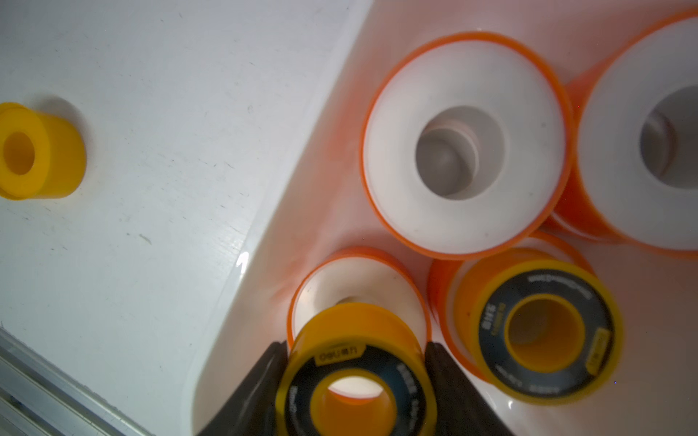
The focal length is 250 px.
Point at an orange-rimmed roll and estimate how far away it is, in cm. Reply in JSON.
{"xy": [466, 146], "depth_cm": 10.5}
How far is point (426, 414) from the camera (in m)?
0.078
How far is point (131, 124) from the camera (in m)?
0.160
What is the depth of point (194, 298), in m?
0.163
